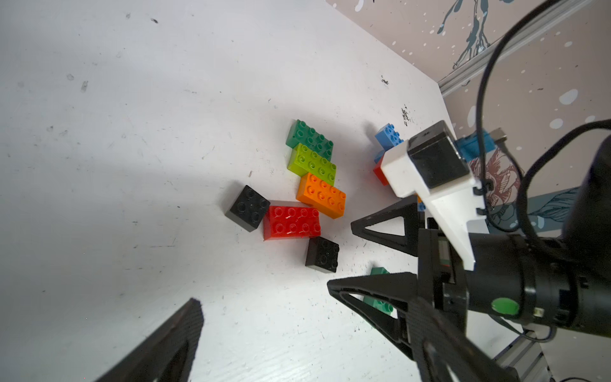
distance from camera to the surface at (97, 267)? That's 15.6 cm.
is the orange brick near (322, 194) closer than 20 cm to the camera No.
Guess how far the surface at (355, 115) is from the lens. Approximately 40.4 cm.
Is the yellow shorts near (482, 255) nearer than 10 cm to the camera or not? The camera can't see the yellow shorts from here.
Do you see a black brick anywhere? Yes.
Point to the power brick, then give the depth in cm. I can't tell, because I don't see any power brick.
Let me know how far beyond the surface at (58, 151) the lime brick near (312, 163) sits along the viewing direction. That's about 11.0 cm.
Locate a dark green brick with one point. (309, 137)
